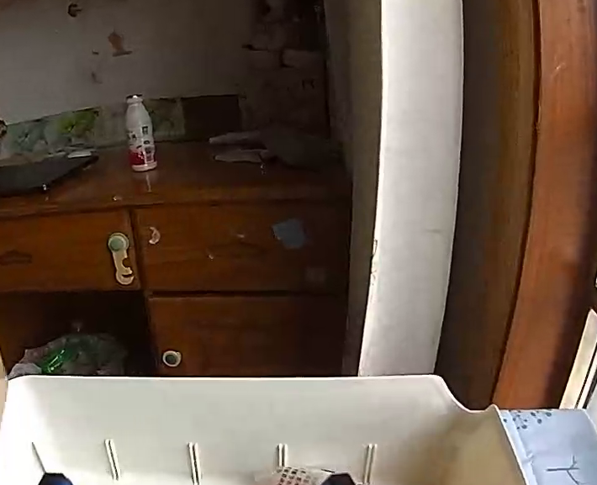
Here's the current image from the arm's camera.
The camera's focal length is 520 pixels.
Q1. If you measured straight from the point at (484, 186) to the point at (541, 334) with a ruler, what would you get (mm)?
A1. Around 175 millimetres.

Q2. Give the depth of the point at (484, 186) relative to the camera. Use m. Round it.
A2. Around 0.56 metres.

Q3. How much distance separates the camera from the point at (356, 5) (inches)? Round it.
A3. Around 21 inches.

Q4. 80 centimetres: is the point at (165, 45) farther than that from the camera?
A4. Yes.

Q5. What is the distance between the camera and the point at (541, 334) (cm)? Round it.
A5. Around 54 centimetres.

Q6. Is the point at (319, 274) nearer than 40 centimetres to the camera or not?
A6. No.

